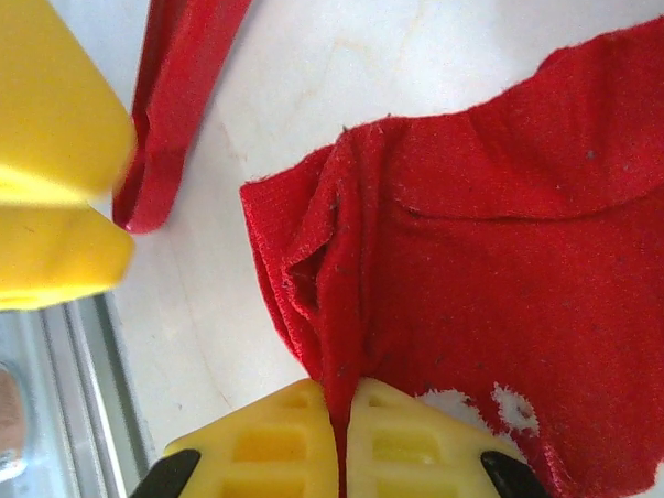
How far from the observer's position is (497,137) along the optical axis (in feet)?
0.323

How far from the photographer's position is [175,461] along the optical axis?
61mm

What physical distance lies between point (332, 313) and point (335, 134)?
2.94 inches

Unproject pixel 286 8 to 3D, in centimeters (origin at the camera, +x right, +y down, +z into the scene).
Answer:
(-1.6, -8.5, 15.1)

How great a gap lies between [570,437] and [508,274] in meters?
0.036

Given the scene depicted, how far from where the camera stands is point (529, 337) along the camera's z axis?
0.313ft

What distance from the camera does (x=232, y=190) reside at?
167mm

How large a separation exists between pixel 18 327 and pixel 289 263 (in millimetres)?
282

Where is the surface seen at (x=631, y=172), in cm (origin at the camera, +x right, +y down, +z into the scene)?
(5.8, -1.5, 8.3)

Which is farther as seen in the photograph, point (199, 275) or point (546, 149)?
point (199, 275)

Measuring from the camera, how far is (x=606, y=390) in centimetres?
8.7

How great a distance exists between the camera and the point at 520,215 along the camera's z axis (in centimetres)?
9.5

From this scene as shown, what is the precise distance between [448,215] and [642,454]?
0.203 ft

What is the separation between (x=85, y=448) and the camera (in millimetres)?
232

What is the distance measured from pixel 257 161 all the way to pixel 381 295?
83 millimetres

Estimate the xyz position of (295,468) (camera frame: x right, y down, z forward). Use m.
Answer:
(-0.005, 0.031, 0.060)

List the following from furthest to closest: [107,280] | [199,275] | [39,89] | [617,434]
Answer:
[199,275] > [107,280] > [617,434] > [39,89]

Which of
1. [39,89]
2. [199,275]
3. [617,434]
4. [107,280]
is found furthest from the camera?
[199,275]

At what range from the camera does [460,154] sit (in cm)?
10.0

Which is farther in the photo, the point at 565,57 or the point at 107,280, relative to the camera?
the point at 107,280

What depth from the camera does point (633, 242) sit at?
84 mm

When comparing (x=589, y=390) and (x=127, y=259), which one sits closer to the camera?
(x=589, y=390)

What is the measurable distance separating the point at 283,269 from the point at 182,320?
4.51 inches
